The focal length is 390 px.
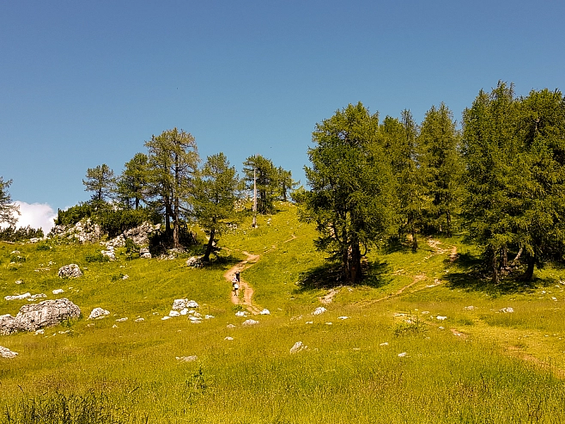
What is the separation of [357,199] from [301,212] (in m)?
5.69

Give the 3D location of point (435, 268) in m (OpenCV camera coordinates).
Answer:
(15.46, 5.70, 37.05)

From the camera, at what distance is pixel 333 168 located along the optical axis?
3357 centimetres

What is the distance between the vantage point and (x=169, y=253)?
53307mm

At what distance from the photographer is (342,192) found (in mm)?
34159

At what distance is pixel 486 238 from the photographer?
99.7ft

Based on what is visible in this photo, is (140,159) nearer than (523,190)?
No

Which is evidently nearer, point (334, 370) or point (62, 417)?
point (62, 417)

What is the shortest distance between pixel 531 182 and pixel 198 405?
29612 millimetres

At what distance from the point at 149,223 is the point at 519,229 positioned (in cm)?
4880

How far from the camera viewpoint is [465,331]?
17.1 meters

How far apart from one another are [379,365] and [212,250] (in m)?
38.9

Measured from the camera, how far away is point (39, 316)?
29.5 meters

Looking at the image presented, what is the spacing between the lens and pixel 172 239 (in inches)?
2244

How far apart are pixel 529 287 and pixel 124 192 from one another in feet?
172

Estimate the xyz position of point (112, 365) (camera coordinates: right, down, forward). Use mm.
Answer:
(-6537, 6057, 16296)

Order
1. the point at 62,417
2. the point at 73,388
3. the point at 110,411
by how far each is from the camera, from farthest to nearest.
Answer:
the point at 73,388, the point at 110,411, the point at 62,417

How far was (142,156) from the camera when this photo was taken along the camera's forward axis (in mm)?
60894

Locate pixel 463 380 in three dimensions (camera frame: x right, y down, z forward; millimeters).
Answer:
(5063, 4718, 10094)

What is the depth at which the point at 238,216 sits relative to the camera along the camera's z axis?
4705 centimetres

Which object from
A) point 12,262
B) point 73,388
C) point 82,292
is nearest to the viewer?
point 73,388

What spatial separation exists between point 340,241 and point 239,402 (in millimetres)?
27078
